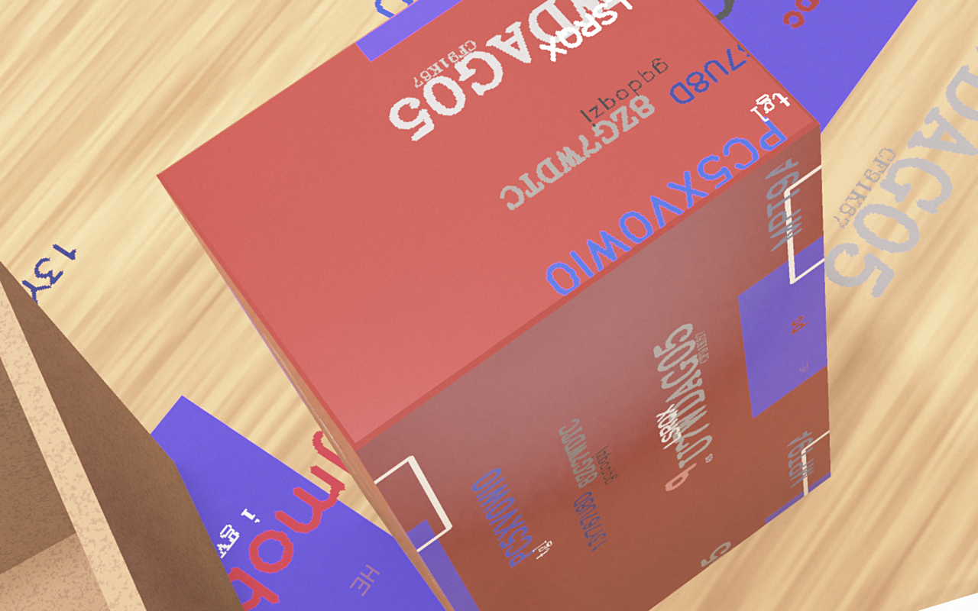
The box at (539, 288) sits 301 millimeters from the camera.
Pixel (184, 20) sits 540 millimeters from the camera.
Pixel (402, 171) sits 315 millimeters from the camera.
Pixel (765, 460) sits 411 millimeters from the camera.
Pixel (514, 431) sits 324 millimeters from the camera.
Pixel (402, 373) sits 299 millimeters from the camera.
